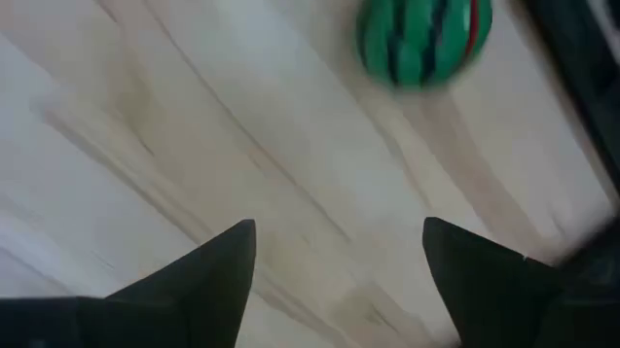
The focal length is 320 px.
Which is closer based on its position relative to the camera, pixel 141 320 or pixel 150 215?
pixel 141 320

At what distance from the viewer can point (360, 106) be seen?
0.630 feet

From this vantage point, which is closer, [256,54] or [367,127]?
[256,54]

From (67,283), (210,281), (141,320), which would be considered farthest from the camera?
(67,283)

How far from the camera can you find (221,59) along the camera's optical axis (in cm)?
17.4

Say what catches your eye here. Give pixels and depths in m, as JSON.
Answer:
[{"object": "small green striped ball", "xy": [424, 40], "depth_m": 0.144}]

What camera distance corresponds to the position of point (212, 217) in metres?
0.197

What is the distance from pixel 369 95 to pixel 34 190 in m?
0.199

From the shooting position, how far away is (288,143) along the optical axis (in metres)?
0.191

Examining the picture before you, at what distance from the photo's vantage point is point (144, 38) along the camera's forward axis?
6.51 inches

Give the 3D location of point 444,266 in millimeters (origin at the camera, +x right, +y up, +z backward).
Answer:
(39, -27, -92)

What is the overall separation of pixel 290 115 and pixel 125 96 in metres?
0.091

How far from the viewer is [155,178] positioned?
0.607ft

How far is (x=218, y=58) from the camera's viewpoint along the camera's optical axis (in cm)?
17.3

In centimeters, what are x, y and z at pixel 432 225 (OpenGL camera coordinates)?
(3.9, -1.6, -10.1)

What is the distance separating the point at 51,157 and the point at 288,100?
13.5 cm

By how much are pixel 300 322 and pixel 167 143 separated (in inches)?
5.99

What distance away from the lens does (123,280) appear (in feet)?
0.651
